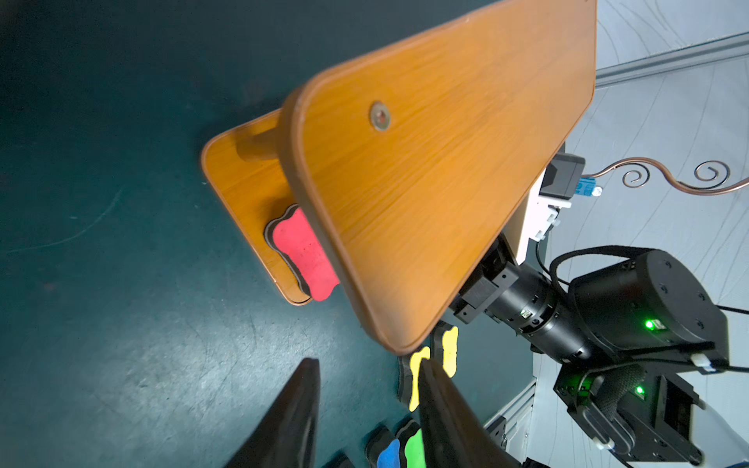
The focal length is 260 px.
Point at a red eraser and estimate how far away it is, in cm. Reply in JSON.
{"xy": [290, 236], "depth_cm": 18.5}
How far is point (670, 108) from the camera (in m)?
0.549
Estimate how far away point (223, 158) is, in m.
0.173
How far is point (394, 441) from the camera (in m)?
0.304
